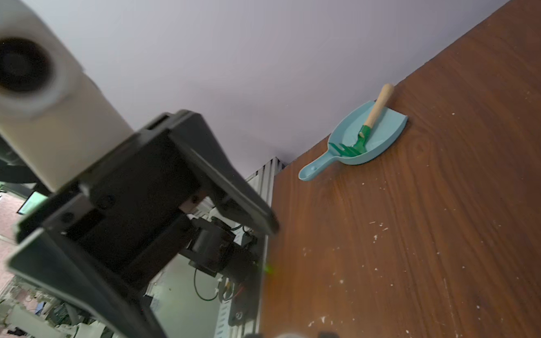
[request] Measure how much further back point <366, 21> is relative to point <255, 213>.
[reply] 39.4 cm
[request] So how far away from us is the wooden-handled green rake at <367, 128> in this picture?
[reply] 51.1 cm
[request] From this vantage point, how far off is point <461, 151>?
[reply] 36.1 cm
